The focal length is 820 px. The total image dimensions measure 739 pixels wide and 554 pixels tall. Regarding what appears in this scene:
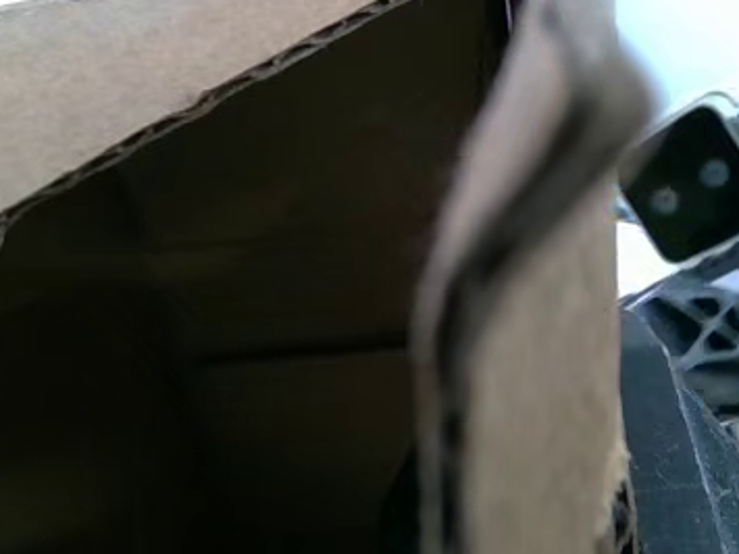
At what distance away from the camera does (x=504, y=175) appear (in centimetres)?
8.1

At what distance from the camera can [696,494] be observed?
7.1 centimetres

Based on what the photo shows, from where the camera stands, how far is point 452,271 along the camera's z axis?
7.6 centimetres

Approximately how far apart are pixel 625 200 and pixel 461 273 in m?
0.194

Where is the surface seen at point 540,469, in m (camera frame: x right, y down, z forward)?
(0.016, 0.018, 0.074)

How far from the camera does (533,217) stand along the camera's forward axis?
0.259 ft

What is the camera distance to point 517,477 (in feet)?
0.238

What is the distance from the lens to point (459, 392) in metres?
0.071

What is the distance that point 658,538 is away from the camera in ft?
0.231

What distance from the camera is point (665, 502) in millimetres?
72

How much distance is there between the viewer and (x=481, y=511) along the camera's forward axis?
0.231ft

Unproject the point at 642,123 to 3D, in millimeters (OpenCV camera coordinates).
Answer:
(29, -16, 85)

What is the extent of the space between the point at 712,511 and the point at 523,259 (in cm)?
2.8

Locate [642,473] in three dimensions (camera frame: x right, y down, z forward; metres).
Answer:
(0.026, 0.019, 0.076)
